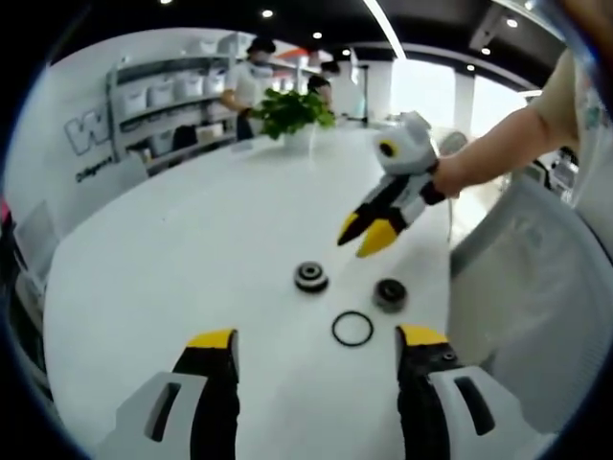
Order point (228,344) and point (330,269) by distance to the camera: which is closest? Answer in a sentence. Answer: Comparing point (228,344) and point (330,269), the smaller distance from the camera belongs to point (228,344).
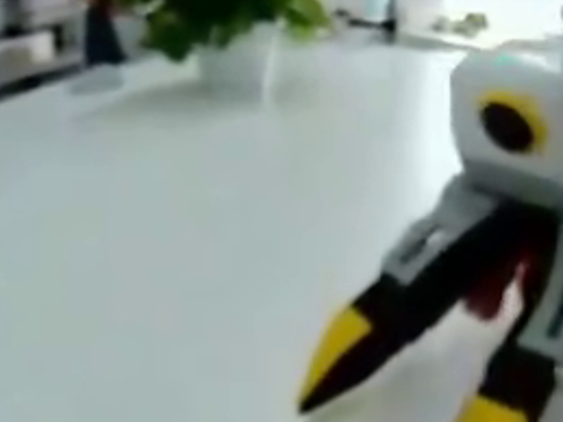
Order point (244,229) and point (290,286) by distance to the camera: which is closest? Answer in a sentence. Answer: Comparing point (244,229) and point (290,286), the smaller distance from the camera belongs to point (290,286).
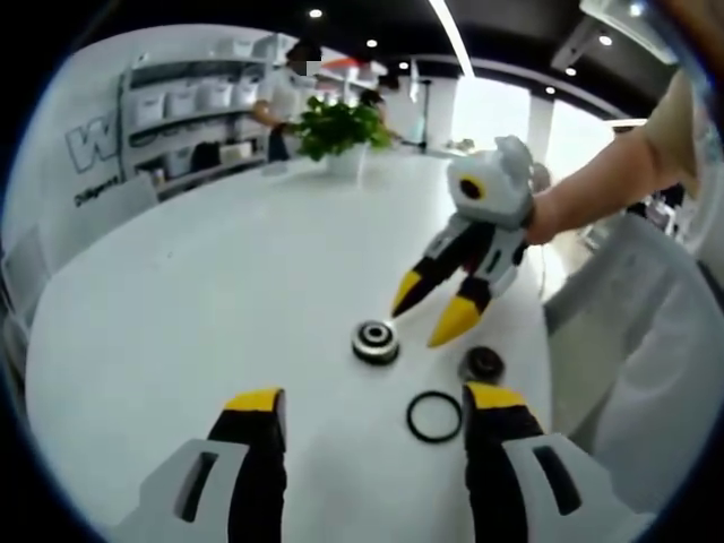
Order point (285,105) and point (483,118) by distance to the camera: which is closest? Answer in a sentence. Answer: Comparing point (285,105) and point (483,118), the smaller distance from the camera belongs to point (285,105).
